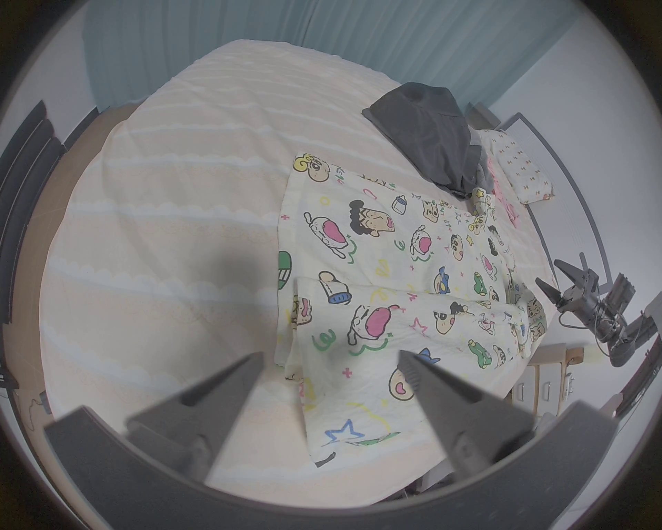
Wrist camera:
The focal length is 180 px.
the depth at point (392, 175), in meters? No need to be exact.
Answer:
0.27 m
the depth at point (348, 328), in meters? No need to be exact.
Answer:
0.14 m
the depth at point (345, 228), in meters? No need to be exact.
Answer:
0.20 m
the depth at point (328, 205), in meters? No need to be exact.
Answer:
0.20 m
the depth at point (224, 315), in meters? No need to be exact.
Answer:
0.13 m
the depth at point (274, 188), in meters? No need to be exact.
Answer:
0.18 m
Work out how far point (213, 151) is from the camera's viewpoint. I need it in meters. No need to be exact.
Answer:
0.17 m
